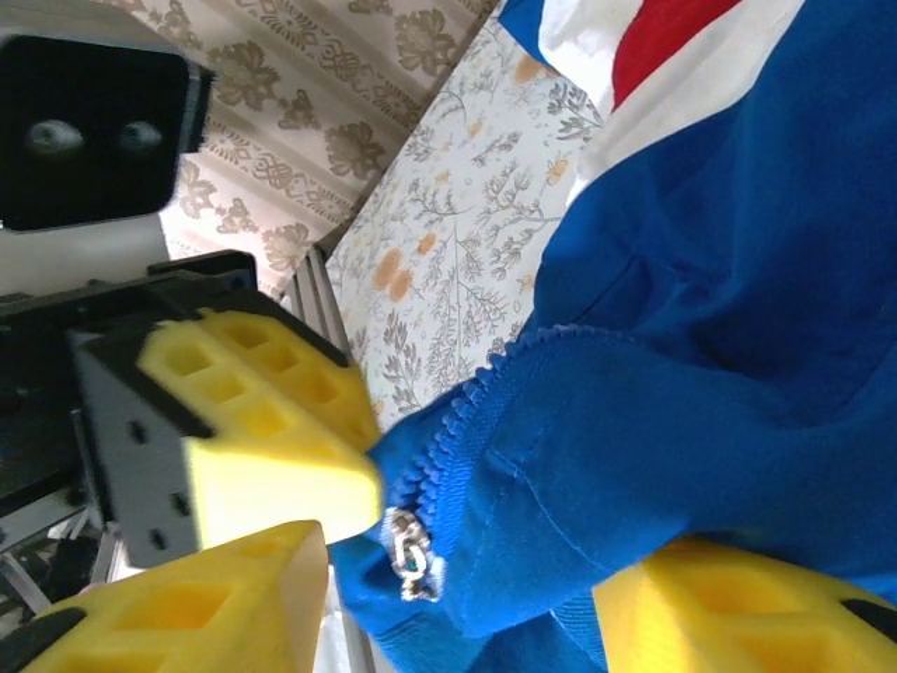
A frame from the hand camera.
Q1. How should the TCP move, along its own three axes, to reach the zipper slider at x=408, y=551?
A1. left by 1.0 cm; down by 1.1 cm; forward by 0.9 cm

